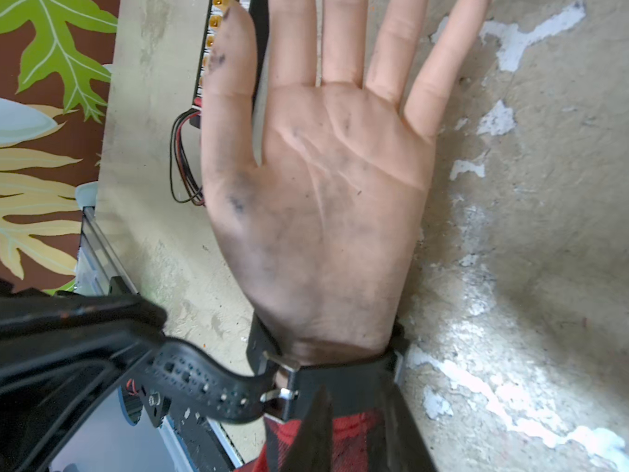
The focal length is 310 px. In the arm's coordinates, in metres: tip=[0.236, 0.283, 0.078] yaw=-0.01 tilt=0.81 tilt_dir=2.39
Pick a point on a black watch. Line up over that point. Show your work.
Black watch: pixel (190, 388)
Where the gripper would land: (445, 342)
Gap right in the image ≈ -0.044 m
Gap up in the image ≈ 0.002 m
Image right, in the arm's axes = (cos(yaw), sin(yaw)) = (cos(-0.01), sin(-0.01)) = (1.000, -0.010)
Image up, in the arm's axes = (-sin(yaw), cos(yaw)) = (0.010, 1.000)
Move = gap right * image right + gap up * image up = -0.044 * (1.000, -0.010) + 0.002 * (0.010, 1.000) = (-0.044, 0.002) m
Goal = tip + move = (0.236, 0.283) + (-0.044, 0.002) = (0.192, 0.285) m
Distance to move = sqrt((-0.044)^2 + 0.002^2) = 0.044 m
Already lined up (within 0.02 m)? 0.044 >= 0.02, so no
